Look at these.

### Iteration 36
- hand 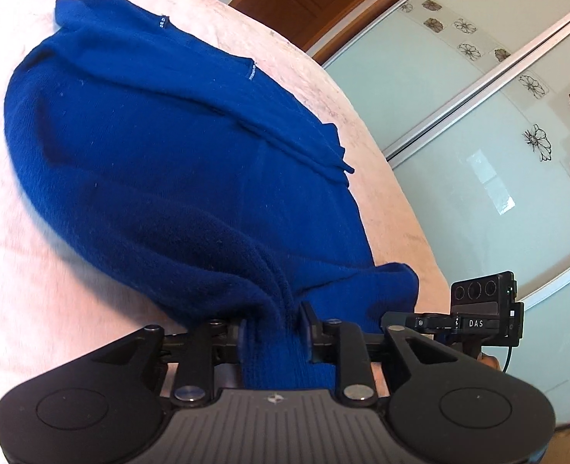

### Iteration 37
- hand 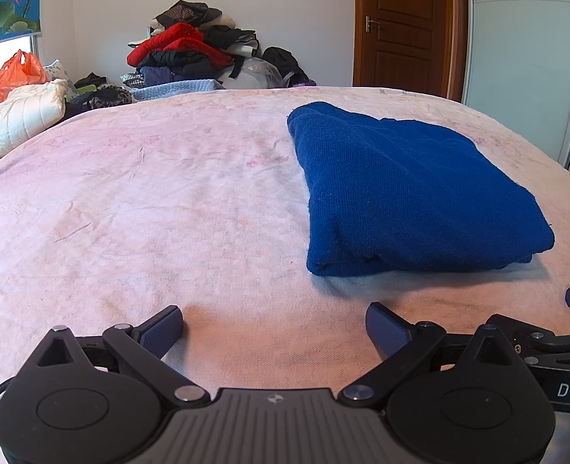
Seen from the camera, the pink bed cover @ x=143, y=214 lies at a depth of 22 centimetres.
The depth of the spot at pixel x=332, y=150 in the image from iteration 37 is 19 centimetres.
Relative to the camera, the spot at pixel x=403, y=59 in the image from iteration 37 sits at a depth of 196 centimetres.
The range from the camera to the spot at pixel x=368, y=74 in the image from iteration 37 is 206 centimetres.
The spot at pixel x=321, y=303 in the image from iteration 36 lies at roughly 21 centimetres from the camera.
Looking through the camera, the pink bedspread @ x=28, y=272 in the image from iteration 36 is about 9 centimetres away.
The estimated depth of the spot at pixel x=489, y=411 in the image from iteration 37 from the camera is 4 centimetres.
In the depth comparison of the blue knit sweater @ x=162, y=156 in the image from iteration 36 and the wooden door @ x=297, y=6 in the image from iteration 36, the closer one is the blue knit sweater.
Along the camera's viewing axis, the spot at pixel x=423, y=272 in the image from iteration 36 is 49 centimetres out.
